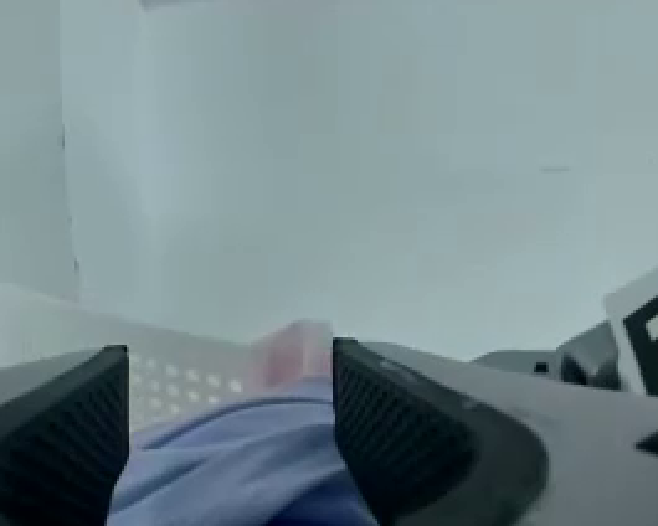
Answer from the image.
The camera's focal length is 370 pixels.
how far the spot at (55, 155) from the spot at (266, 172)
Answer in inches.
10.8
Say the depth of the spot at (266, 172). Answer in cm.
49.5
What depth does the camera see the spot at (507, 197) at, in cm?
48.9
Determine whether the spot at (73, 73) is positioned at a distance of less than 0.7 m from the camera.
Yes
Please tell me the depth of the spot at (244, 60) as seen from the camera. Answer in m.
0.450
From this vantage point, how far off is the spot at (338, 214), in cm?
50.4
